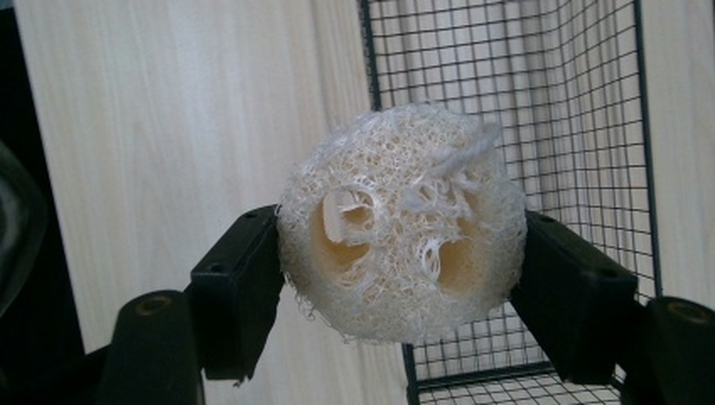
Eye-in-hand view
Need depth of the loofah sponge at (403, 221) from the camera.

about 0.073 m

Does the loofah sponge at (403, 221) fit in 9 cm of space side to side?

yes

